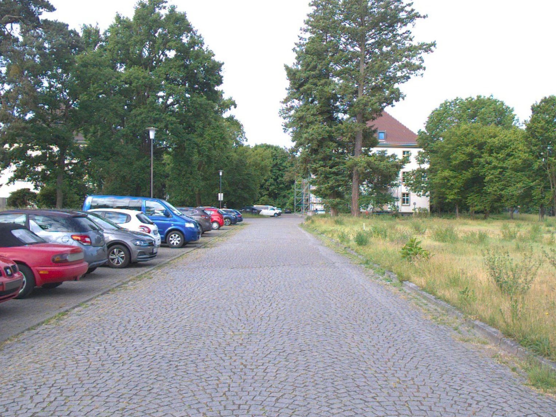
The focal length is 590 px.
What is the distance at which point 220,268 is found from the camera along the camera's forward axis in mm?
15308

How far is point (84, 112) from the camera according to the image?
61.5 metres

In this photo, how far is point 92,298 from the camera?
1055cm

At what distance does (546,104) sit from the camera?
5359cm

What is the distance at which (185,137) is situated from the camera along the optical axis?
71376 millimetres

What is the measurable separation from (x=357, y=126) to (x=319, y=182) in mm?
7703

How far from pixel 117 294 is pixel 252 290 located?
2.65 m

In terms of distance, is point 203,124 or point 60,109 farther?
point 203,124

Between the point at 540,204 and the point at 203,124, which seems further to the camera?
the point at 203,124

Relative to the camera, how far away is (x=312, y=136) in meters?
62.3

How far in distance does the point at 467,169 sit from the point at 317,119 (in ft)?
64.0

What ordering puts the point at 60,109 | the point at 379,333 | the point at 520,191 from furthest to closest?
the point at 60,109 > the point at 520,191 > the point at 379,333

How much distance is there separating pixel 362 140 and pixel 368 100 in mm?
7468

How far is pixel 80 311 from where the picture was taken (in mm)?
9386

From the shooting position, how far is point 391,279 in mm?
13498

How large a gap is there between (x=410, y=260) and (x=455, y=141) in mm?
59138

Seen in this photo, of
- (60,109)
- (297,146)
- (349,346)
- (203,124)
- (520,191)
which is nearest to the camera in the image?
(349,346)

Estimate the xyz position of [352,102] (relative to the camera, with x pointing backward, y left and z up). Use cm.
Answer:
(-6047, -772, 1049)

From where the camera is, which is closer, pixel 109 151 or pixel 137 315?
pixel 137 315

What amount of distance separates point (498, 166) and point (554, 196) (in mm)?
10217

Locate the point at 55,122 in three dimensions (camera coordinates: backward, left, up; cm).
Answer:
(-6181, 2315, 853)

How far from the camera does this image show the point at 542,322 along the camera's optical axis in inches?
277

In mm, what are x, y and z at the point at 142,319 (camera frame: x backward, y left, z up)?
(-8208, 1877, -1471)
